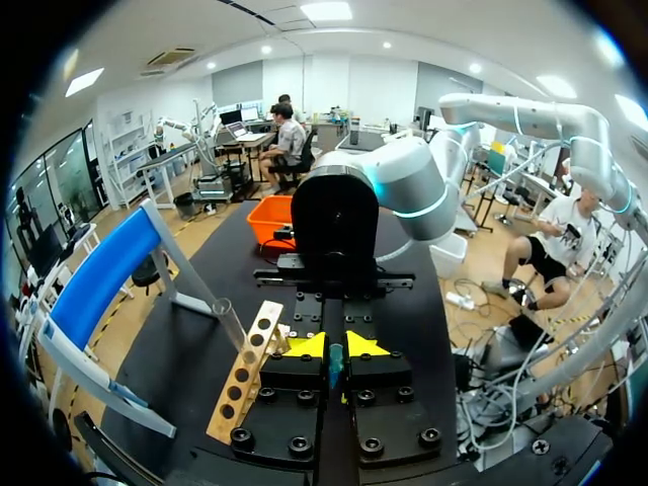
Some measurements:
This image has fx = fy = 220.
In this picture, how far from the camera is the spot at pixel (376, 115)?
approx. 4.25 m
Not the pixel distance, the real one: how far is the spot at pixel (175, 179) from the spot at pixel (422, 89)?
approx. 5.83 m
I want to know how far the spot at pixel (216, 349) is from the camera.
approx. 0.34 m
